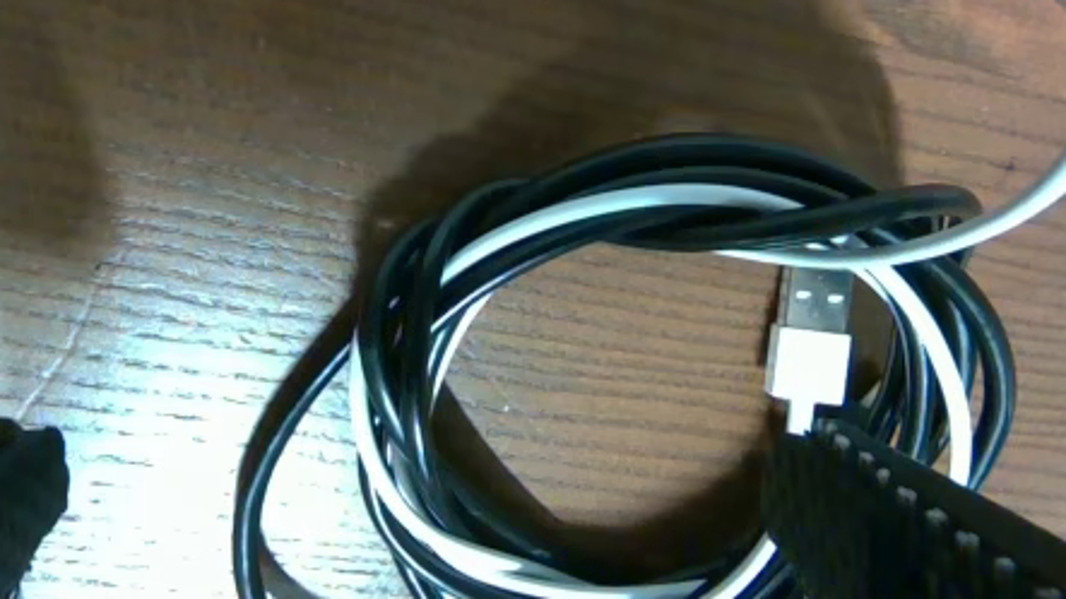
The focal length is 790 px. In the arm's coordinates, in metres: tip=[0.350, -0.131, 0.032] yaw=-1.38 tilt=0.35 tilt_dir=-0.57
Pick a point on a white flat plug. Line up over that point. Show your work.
White flat plug: at (814, 347)
Spot straight below the gripper: (371, 376)
Error right in the image ≈ 0.085 m
Error up in the image ≈ -0.006 m (as if seen from straight overhead; perspective puts the point's pixel above the landing spot)
Image right, in the arm's axes = (cos(yaw), sin(yaw)) = (cos(-1.38), sin(-1.38)) = (0.190, -0.982)
Image up, in the arm's axes = (-sin(yaw), cos(yaw)) = (0.982, 0.190)
Move = error right × image right + error up × image up = 0.085 × (0.190, -0.982) + (-0.006) × (0.982, 0.190) = (0.010, -0.085) m
Target = tip + move = (0.350, -0.131) + (0.010, -0.085) = (0.360, -0.216) m
Distance to move = √(0.010² + (-0.085)²) = 0.086 m
Lined up before the move (within 0.02 m)? 0.086 ≥ 0.02, so no
